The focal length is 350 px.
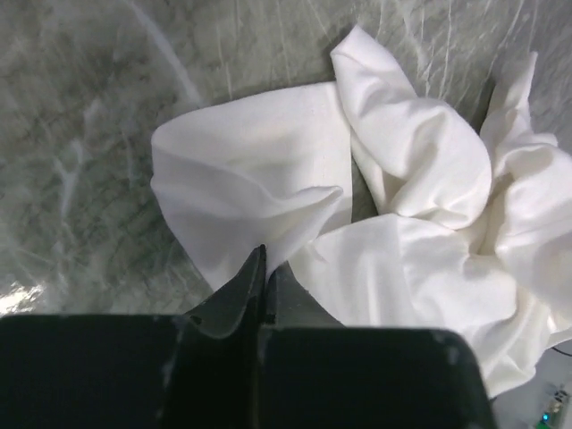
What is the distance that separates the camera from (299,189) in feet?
0.54

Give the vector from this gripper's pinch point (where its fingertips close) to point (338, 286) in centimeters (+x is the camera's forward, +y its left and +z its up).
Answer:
(3.3, -3.4, -1.9)

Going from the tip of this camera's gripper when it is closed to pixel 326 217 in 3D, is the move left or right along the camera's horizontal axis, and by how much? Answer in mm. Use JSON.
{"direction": "right", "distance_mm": 25}

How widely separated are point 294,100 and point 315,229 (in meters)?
0.06

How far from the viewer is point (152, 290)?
151mm

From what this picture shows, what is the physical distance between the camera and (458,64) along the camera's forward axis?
0.702 feet

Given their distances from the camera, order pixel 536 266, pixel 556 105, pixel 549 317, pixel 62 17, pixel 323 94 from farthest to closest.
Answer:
pixel 556 105 → pixel 549 317 → pixel 536 266 → pixel 323 94 → pixel 62 17

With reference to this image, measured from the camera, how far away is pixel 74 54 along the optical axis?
0.358 feet

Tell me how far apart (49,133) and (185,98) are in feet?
0.15

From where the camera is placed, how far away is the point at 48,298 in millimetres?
129

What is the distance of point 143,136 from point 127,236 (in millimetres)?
40

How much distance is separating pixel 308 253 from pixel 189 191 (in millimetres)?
69

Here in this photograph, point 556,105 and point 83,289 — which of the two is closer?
point 83,289

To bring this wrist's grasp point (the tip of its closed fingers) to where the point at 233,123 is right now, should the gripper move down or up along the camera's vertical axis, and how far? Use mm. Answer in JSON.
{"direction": "up", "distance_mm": 56}

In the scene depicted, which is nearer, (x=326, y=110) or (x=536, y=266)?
(x=326, y=110)

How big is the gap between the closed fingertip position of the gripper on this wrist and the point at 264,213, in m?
0.02

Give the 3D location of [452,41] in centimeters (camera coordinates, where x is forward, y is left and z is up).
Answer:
(20.5, -9.9, 10.4)

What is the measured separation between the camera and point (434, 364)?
31 mm

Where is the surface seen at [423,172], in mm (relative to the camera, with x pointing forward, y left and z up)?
(166, -66, 21)

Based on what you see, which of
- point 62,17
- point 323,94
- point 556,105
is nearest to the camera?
point 62,17

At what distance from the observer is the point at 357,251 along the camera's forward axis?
182 mm

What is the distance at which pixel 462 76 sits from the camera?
0.22 m

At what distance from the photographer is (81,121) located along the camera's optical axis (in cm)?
11.6

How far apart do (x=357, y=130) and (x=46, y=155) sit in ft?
0.41

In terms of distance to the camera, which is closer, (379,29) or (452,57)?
(379,29)

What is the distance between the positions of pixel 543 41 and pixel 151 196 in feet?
0.99

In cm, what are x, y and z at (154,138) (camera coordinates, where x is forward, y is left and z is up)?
(12.9, 4.8, 2.9)
